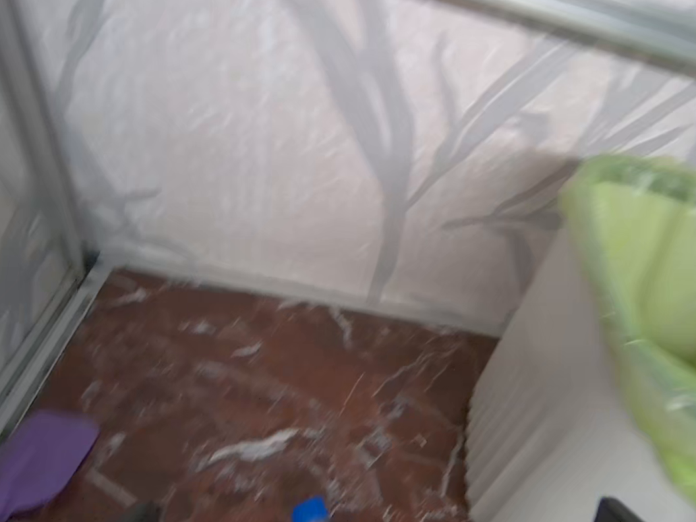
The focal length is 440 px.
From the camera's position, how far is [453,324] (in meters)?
0.609

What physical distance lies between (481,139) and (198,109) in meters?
0.297

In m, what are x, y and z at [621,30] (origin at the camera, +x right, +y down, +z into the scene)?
(0.231, -0.180, 0.363)

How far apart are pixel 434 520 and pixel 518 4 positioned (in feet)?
1.465

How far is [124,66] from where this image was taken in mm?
449

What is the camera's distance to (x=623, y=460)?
24.1 centimetres

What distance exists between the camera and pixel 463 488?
457 millimetres

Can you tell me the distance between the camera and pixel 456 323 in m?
0.610

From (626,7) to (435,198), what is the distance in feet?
0.799

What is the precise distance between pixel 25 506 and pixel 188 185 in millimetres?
324

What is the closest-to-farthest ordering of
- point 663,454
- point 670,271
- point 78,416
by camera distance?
point 663,454 < point 670,271 < point 78,416

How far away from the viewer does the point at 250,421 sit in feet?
1.541

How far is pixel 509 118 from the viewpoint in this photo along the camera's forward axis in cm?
45.4

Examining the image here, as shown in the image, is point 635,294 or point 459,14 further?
point 635,294

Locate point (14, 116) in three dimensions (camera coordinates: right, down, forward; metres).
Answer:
(-0.324, -0.132, 0.461)

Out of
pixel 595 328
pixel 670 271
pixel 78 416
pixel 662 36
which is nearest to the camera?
pixel 595 328

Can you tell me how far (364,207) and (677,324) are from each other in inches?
13.87

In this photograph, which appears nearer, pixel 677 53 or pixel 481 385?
pixel 677 53

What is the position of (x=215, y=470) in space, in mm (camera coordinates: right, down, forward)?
(-126, 189, 431)

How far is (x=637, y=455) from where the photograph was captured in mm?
232

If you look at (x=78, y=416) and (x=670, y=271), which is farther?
(x=78, y=416)

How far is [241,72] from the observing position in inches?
17.49

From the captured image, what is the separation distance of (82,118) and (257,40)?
0.689 feet
